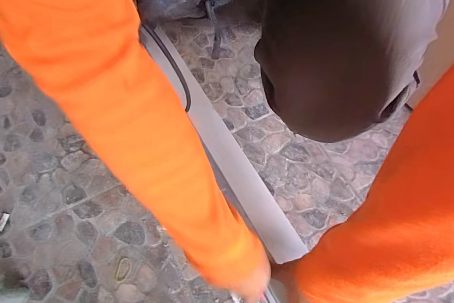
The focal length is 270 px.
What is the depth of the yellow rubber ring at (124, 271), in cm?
43.0
